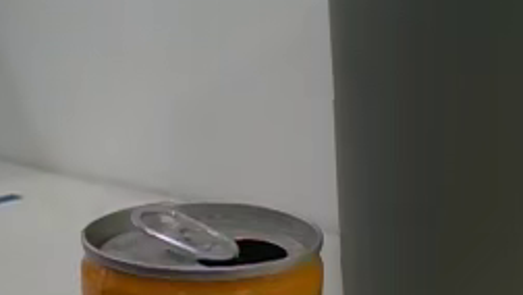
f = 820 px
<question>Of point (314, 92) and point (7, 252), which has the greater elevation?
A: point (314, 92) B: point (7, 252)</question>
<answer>A</answer>
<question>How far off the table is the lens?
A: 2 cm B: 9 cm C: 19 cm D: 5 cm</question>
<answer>C</answer>
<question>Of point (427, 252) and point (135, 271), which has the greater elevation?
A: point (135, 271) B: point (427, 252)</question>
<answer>A</answer>
